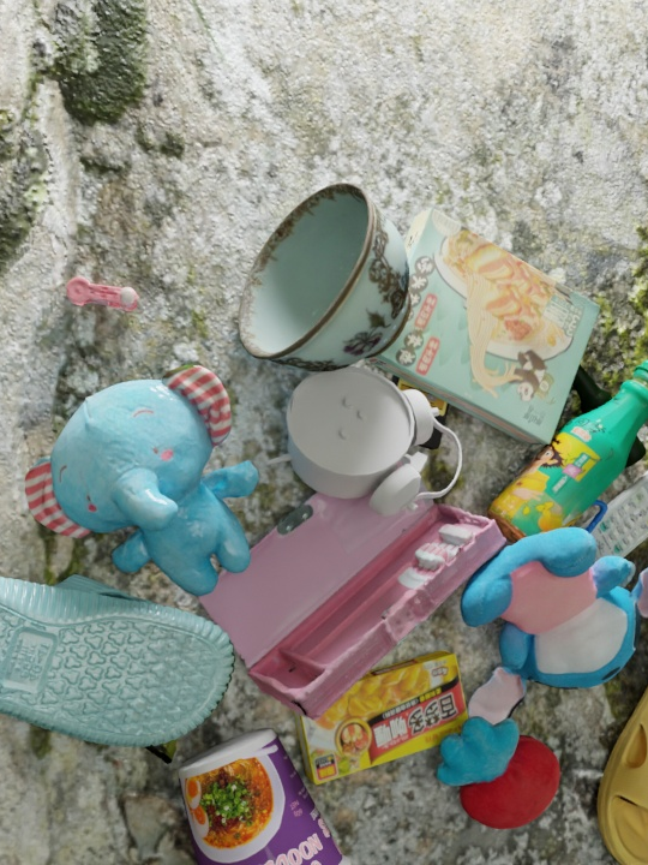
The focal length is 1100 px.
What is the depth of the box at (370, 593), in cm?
91.2
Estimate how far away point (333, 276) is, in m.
0.861
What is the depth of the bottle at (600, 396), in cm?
106.2
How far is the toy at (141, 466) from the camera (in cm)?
84.8
